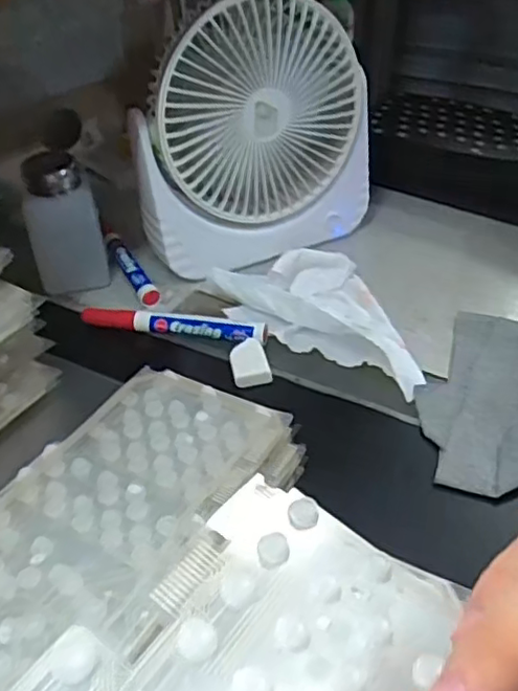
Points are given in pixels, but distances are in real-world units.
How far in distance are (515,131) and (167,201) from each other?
361mm

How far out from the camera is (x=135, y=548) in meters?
0.33

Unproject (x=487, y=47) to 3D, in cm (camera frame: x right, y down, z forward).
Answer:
(25.0, -32.6, 73.0)

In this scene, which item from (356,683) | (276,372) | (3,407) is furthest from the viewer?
(276,372)

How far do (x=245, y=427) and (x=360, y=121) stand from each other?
0.985 ft

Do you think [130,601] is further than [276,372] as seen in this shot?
No

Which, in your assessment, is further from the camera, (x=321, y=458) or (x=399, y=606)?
(x=321, y=458)

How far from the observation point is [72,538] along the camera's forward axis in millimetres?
332

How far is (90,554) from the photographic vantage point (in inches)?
12.77

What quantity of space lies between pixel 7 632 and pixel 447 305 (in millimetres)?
378

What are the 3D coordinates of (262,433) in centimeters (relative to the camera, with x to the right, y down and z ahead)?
(0.2, 5.1, 38.3)

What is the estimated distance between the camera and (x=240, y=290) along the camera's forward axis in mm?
524

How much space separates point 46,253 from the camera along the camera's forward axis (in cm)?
54.0

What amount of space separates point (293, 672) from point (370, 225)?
510 millimetres

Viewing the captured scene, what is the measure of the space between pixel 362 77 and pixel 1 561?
43.0 centimetres

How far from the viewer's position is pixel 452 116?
2.250ft

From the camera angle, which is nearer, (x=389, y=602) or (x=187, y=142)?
(x=389, y=602)

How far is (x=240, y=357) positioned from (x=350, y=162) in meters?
0.22

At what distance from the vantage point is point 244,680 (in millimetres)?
170

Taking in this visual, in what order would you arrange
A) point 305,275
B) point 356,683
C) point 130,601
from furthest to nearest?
point 305,275 → point 130,601 → point 356,683

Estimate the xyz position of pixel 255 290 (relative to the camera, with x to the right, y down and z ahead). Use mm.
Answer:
(-2, -42, 517)

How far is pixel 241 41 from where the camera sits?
0.47 meters

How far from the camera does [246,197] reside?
54.5cm
